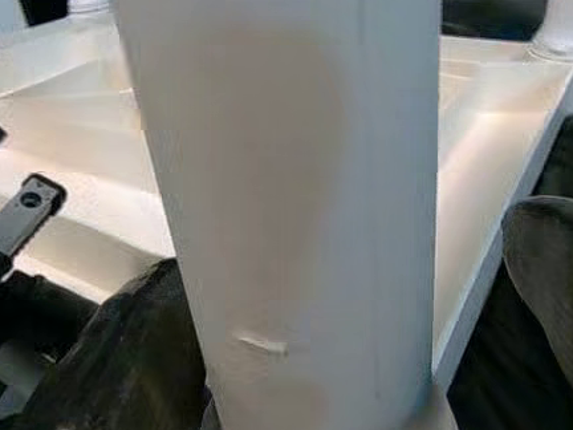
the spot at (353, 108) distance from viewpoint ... 5.2 cm
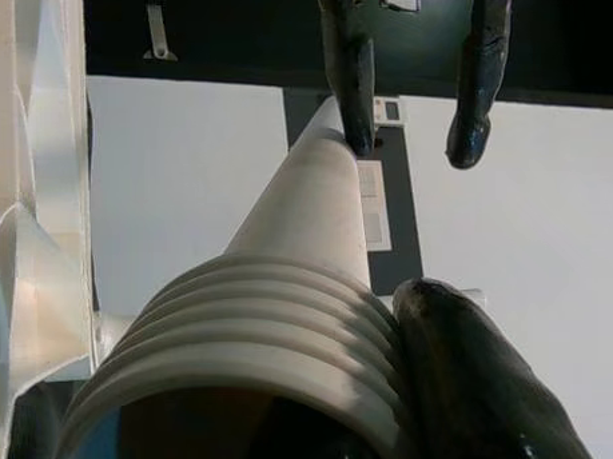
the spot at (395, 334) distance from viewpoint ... 7.7 cm
